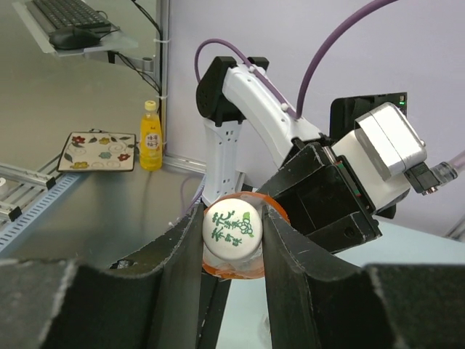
Tap the white cap @ (233, 227) on its left side, camera view. Does the white cap @ (233, 227) end up farther or closer, relative to the yellow bottle @ (150, 158)?
Farther
When the yellow bottle @ (150, 158) and the white cap @ (233, 227) are slid together sideways, which edge of the yellow bottle @ (150, 158) makes contact, left or right?
Right
If the lens is focused on the white cap @ (233, 227), should I tell the photographer to turn the focus farther or nearer to sharpen the yellow bottle @ (150, 158)?
Farther
